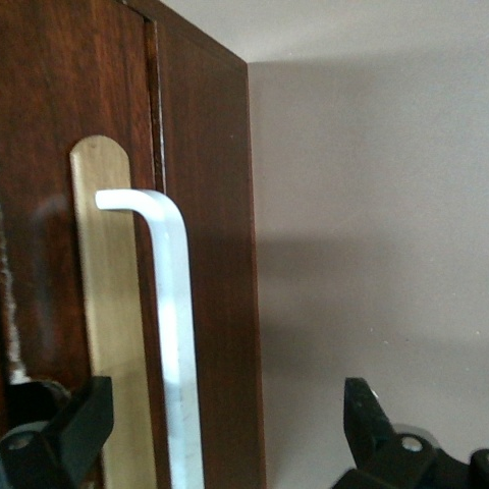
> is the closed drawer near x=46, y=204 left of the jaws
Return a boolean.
True
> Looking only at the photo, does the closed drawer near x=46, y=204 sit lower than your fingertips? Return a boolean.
False
